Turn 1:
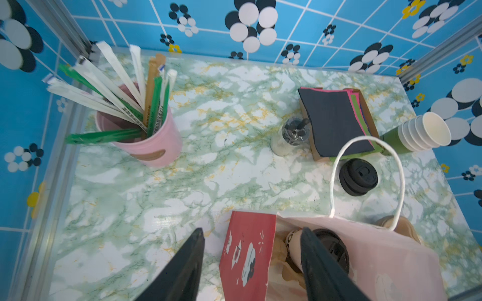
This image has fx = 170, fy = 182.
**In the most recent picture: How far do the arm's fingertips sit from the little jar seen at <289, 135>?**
Approx. 12.1 inches

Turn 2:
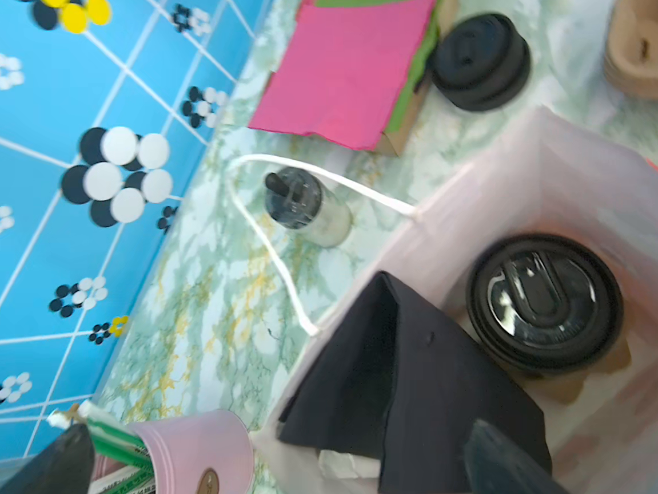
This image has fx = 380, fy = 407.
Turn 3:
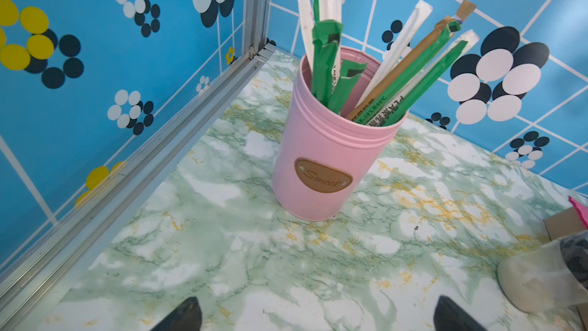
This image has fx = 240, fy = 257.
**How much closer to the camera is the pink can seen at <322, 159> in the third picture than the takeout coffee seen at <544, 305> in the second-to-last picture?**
1.6 inches

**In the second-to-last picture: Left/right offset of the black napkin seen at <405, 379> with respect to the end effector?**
2.5 inches to the right

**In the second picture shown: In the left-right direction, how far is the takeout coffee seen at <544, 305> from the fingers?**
7.0 inches to the right

